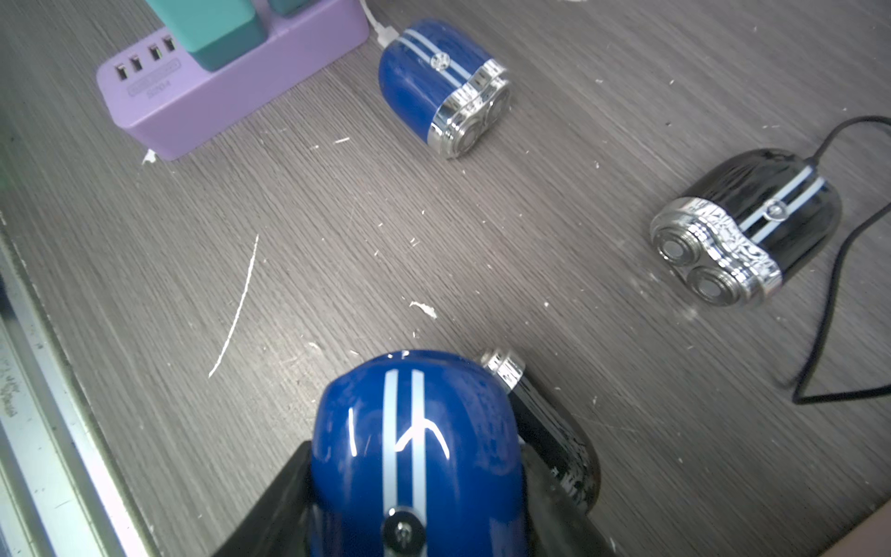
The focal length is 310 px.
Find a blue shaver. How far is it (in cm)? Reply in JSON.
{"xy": [443, 80], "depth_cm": 15.9}
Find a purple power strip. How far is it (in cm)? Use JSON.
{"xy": [174, 103], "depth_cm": 17.4}
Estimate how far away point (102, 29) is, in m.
0.230
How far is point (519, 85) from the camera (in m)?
0.194
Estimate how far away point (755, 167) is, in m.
0.142
